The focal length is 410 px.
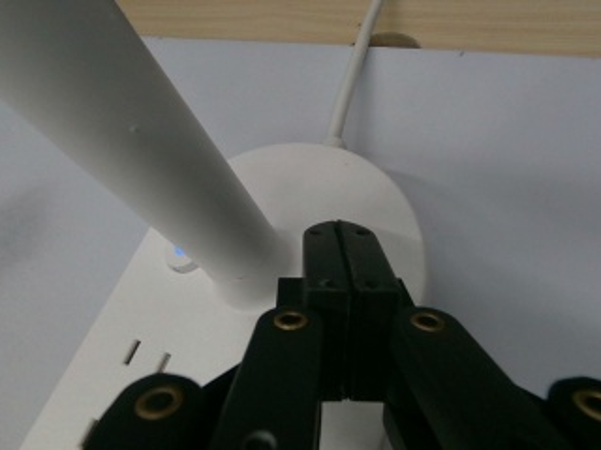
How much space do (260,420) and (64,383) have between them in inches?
4.36

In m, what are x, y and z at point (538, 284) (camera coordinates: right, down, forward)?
(0.075, 0.019, 0.129)

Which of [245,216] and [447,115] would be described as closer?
[245,216]

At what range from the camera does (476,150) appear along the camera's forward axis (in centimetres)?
15.9

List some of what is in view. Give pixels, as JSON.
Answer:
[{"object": "white cord", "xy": [354, 72]}]

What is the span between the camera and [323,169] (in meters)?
0.14

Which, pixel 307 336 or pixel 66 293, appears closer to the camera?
pixel 307 336

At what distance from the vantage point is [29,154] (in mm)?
257

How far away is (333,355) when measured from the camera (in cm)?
7.4

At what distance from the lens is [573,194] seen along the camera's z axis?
13.9cm

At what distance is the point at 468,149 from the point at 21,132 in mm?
283

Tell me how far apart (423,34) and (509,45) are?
0.05m

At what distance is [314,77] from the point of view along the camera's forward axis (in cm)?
20.8

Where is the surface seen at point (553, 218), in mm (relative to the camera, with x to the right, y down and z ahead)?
(84, -2, 137)

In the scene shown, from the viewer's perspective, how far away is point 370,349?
0.07 metres

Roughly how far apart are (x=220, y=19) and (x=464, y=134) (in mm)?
215

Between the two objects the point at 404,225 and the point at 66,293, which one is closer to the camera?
the point at 404,225

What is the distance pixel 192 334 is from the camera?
4.83 inches
